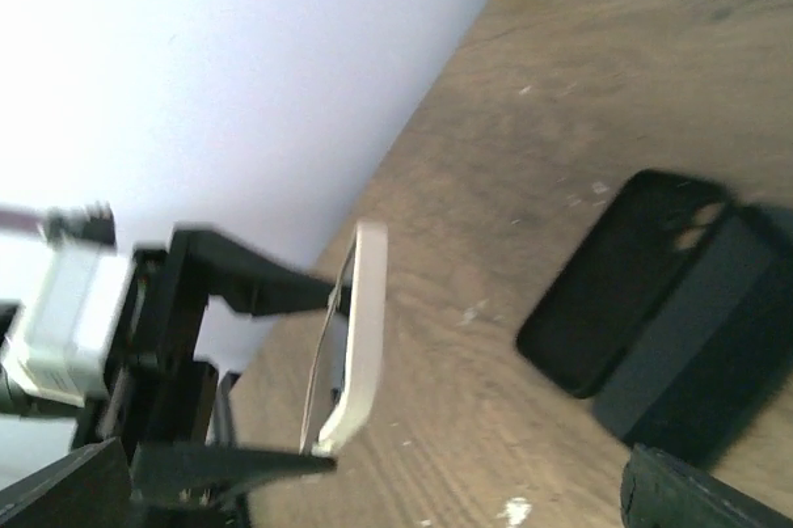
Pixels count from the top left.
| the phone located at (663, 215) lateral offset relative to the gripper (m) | 0.177 right |
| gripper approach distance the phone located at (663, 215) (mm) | 241 |
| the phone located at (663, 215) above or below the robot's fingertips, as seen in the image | above |
